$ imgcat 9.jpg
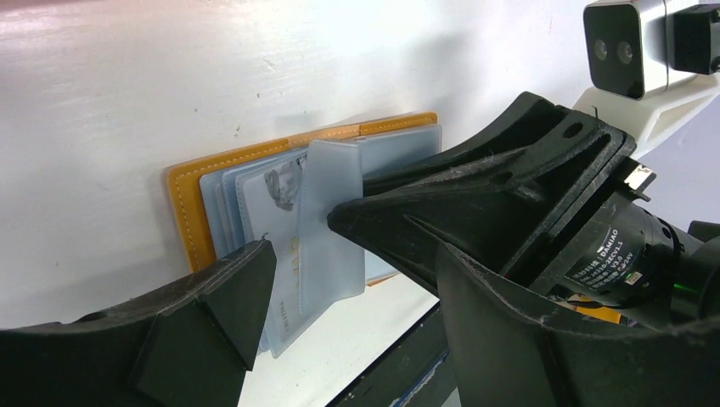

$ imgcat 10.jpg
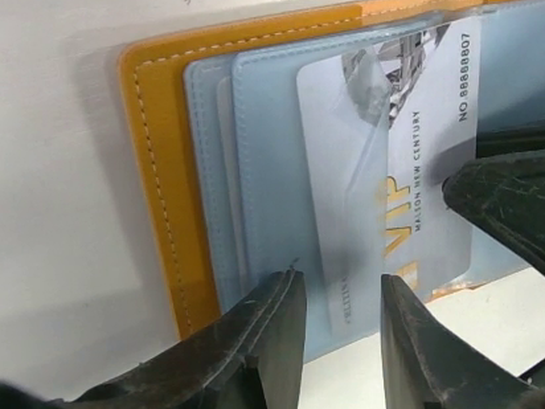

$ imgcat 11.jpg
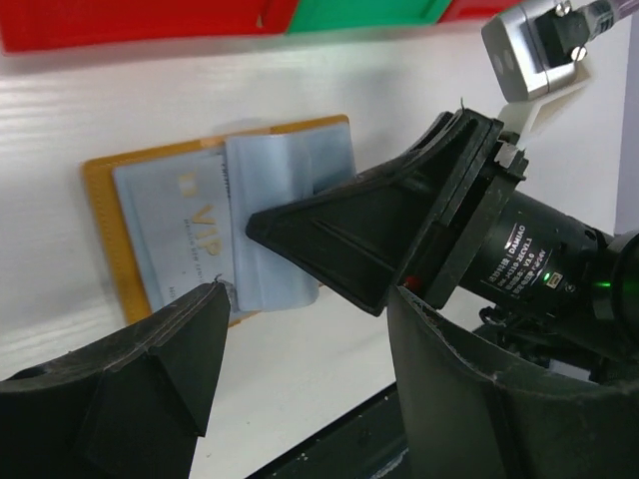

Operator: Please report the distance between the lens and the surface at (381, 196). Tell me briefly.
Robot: Depth: 19.7 centimetres.
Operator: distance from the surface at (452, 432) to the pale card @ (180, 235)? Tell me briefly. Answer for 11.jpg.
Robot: Around 17.4 centimetres, point to point.
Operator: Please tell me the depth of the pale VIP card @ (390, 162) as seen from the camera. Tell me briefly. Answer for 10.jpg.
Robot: Looks like 14.6 centimetres.
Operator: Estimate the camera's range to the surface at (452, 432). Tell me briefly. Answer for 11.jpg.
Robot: 7.5 centimetres or so.
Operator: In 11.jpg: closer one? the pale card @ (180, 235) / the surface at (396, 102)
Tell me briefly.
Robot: The pale card @ (180, 235) is closest.
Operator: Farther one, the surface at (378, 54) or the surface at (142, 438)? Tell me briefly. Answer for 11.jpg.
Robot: I think the surface at (378, 54).
